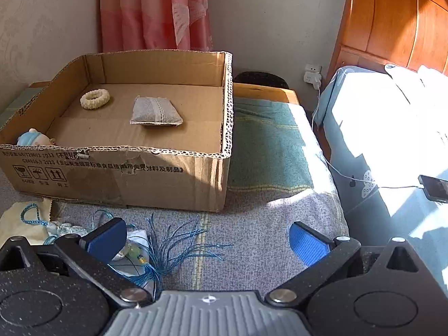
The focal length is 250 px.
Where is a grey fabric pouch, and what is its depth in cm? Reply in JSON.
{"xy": [150, 110], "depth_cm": 29.3}
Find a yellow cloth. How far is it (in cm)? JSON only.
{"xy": [10, 224], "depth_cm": 20.1}
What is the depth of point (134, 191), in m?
0.22
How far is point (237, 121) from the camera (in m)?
0.35
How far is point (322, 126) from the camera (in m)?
1.04
